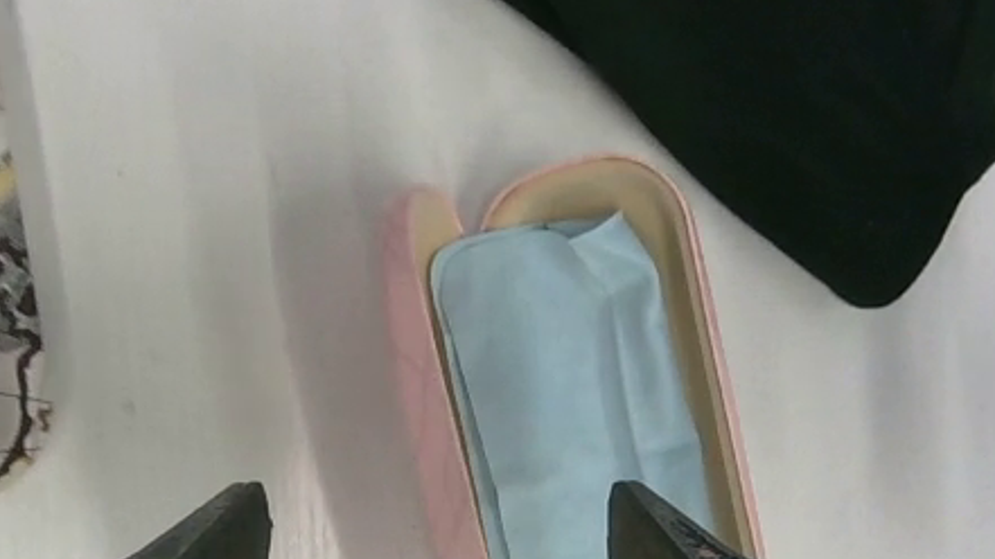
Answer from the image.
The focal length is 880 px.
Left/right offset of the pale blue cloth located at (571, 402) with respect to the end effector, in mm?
right 39 millimeters
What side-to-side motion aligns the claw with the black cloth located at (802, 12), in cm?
right 11.8 centimeters
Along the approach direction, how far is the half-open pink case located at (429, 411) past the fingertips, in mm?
40 millimeters
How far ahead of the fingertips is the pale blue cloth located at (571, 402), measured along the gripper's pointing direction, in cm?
7.7 centimeters
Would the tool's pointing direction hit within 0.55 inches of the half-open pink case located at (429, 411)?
no
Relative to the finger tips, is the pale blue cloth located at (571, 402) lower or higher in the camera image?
higher
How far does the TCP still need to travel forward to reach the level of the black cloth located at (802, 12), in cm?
19.1 centimeters
